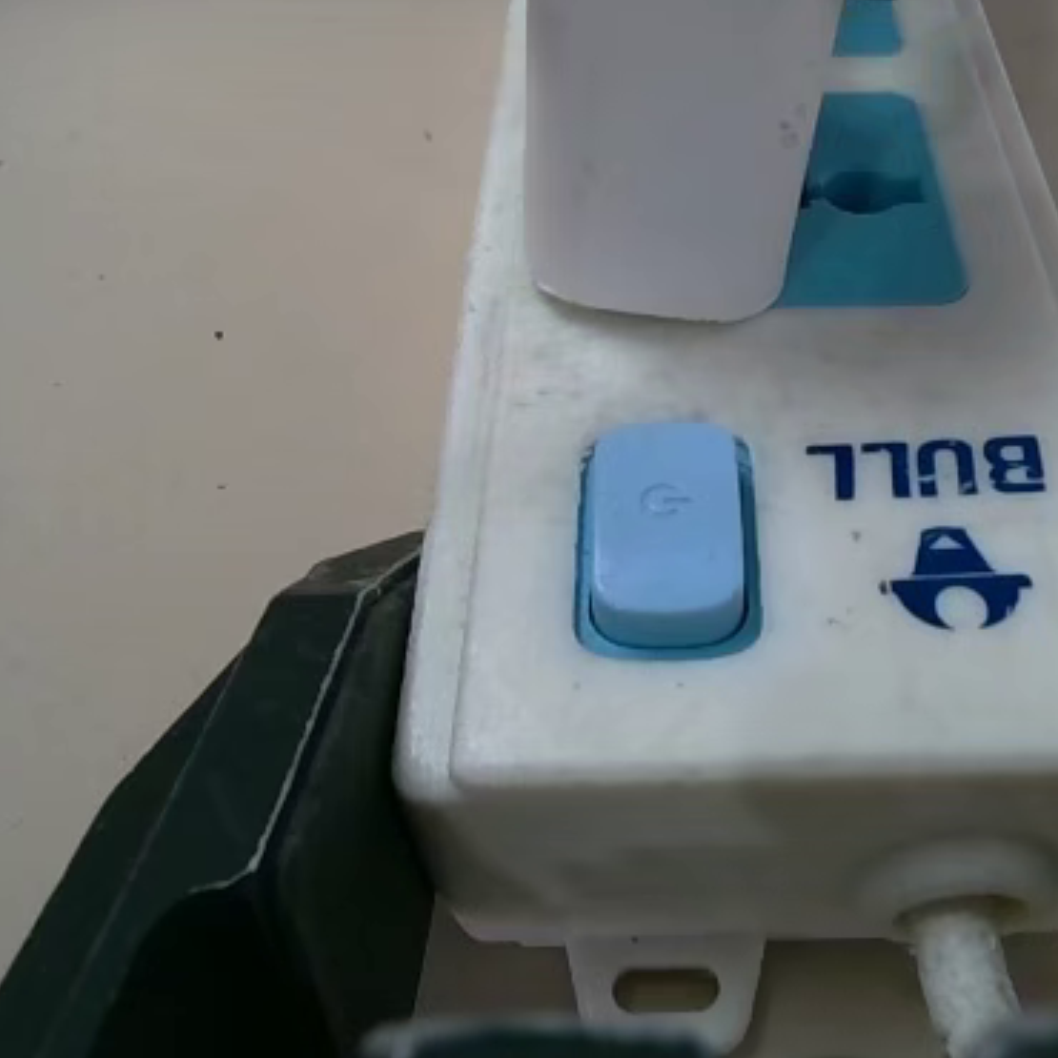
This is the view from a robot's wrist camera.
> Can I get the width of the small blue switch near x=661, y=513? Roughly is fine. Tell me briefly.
It's about 11 millimeters across.
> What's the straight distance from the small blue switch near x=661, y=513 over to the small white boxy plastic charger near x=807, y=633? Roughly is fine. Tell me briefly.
Close to 13 millimeters.
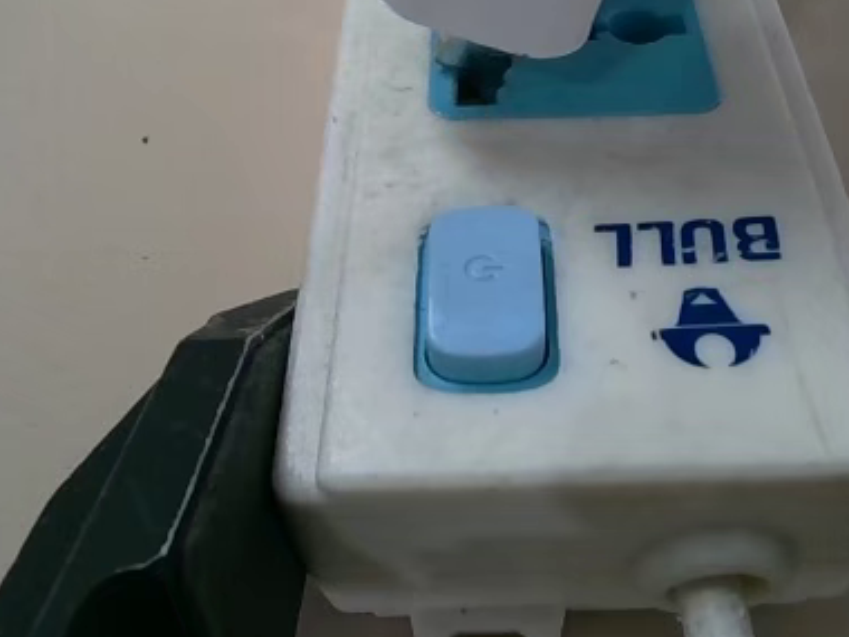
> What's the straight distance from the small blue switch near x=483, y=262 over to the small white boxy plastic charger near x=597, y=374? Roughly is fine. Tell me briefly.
Close to 15 millimeters.
